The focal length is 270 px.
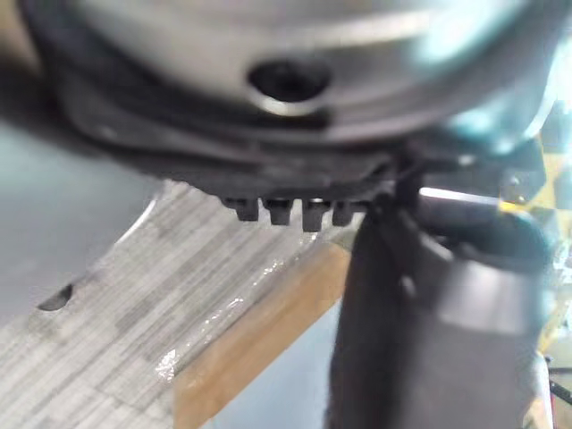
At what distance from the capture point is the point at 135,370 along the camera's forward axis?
2.356 feet

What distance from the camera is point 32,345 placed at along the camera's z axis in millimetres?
589

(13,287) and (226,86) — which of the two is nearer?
(226,86)

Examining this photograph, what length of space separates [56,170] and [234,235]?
62.5cm

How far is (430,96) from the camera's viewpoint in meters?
0.042

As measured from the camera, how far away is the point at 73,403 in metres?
0.676

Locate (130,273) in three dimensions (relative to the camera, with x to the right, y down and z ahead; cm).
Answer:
(-38.8, 10.5, 62.1)

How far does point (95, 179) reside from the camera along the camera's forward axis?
3.73 inches

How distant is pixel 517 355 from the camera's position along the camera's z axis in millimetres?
45

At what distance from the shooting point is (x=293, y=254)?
75.9 centimetres

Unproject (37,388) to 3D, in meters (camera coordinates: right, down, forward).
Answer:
(-0.626, 0.384, 0.626)

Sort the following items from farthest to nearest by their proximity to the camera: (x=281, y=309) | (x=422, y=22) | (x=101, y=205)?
(x=281, y=309), (x=101, y=205), (x=422, y=22)

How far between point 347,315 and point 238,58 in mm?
64

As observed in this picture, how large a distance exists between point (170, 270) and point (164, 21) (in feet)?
2.297

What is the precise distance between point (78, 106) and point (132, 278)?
0.692 metres

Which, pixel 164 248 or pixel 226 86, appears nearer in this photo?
pixel 226 86

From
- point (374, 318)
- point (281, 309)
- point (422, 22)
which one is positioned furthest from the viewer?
point (281, 309)

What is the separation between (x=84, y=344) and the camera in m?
0.636

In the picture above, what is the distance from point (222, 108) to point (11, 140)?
0.061 m

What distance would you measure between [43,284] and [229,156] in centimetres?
14.5

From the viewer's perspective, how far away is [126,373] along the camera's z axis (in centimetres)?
70.9

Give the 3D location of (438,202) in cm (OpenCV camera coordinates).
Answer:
(2.6, -0.5, 5.0)

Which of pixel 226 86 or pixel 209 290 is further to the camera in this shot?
pixel 209 290
